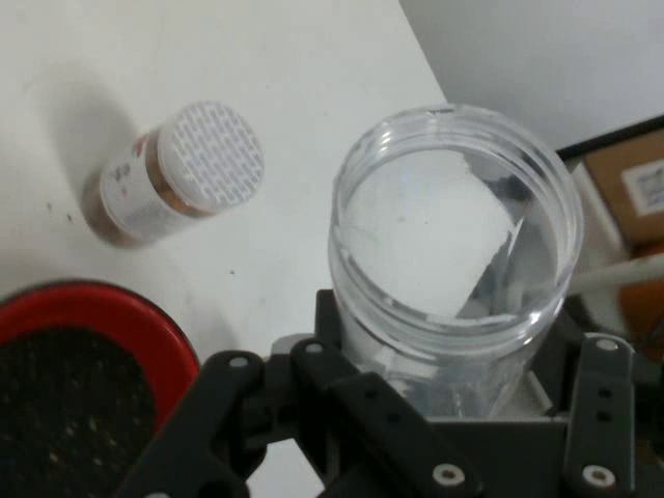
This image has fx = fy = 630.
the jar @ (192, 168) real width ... 5.8cm
